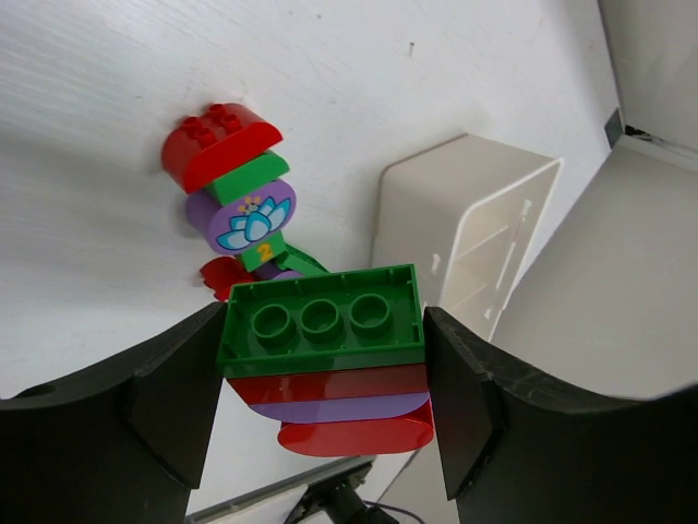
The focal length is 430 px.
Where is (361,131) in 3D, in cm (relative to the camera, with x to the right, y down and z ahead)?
(1.6, -10.3, 32.8)

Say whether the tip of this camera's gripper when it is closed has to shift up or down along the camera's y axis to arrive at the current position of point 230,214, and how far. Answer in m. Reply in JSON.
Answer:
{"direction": "up", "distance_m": 0.047}

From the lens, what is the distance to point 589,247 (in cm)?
83.7

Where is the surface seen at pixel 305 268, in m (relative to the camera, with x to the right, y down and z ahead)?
(-0.027, 0.001, 0.328)

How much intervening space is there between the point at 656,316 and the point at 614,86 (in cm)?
42.1

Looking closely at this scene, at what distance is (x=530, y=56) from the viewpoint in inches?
16.41

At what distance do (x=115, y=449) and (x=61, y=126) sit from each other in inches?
7.18

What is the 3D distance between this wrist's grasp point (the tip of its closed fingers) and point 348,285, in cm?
1.5

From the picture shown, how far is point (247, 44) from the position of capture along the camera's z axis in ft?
0.77

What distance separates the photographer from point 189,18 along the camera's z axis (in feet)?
0.69

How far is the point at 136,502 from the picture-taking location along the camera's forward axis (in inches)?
3.35

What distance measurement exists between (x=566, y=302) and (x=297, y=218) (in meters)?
0.71

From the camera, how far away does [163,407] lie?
0.10 meters

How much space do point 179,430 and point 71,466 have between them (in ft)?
0.14

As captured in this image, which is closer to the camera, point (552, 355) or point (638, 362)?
point (638, 362)

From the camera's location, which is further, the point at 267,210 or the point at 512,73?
the point at 512,73

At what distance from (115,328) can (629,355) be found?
84.8 centimetres

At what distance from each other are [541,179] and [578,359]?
0.58m

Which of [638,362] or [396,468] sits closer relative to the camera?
[638,362]

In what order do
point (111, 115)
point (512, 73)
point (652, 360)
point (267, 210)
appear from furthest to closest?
point (652, 360), point (512, 73), point (267, 210), point (111, 115)

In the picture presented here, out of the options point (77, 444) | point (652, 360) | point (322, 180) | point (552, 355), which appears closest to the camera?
point (77, 444)

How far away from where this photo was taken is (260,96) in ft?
0.85

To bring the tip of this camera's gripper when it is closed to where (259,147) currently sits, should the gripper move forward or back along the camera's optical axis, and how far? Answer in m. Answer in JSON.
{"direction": "forward", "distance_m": 0.089}

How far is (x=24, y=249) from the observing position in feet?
0.72

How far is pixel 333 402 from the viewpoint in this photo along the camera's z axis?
5.70 inches

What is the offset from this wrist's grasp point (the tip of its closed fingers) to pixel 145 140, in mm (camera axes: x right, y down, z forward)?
(-99, -84, 79)

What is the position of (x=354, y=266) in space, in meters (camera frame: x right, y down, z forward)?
(0.014, 0.001, 0.425)
